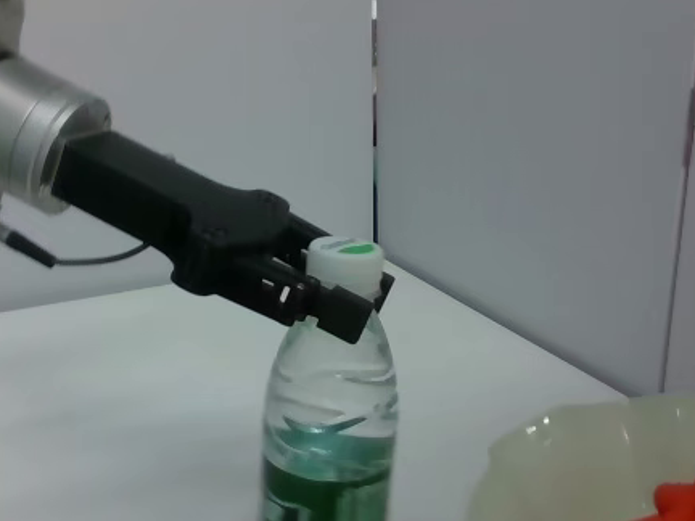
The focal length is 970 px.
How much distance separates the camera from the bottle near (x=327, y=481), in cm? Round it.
41cm.
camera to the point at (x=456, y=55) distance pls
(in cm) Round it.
82cm.
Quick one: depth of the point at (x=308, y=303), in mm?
394mm.
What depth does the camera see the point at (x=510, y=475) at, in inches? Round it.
20in.
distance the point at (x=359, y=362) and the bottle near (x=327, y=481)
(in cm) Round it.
5cm.
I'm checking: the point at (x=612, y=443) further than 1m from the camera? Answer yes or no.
No.
